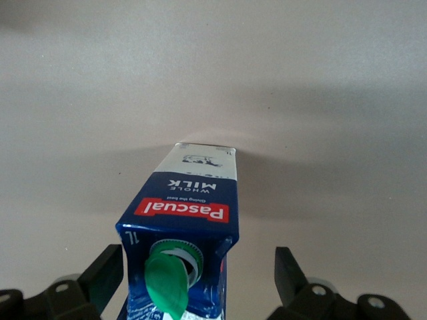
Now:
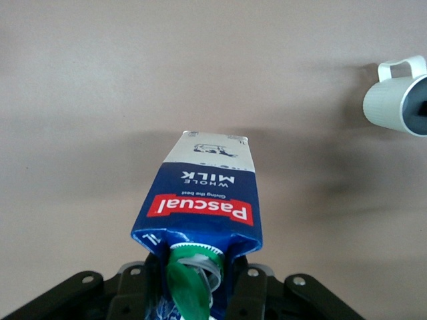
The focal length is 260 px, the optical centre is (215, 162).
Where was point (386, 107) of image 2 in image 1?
out of view
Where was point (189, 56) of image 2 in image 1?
[387, 20]
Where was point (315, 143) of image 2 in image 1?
out of view
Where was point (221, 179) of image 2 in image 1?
moved
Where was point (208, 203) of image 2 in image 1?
moved
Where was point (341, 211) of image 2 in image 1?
out of view
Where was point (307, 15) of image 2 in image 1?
out of view
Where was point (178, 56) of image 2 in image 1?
[370, 20]
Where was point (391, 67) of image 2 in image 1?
out of view
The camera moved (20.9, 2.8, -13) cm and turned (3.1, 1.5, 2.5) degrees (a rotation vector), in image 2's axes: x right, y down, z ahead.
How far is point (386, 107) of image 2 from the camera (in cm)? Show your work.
Match in image 1: out of view, so can't triangulate
Depth by eye ≈ 36.8 cm
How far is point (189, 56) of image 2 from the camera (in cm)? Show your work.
Match in image 1: (387, 20)
Lens distortion: small
With the camera's turn undone = (387, 20) rotated by (-3.1, -1.5, -2.5) degrees = (367, 33)
Disparity in x = 367 - 189 = 178 px
Pixels from centre = 367 - 215 = 152 px
Depth = (focal length · move right - pixels from centre · move ahead) / disparity = (260 · 20.9 - 152 · (-13)) / 178 = (5434 - (-1976)) / 178 = 7410 / 178 = 41.6 cm
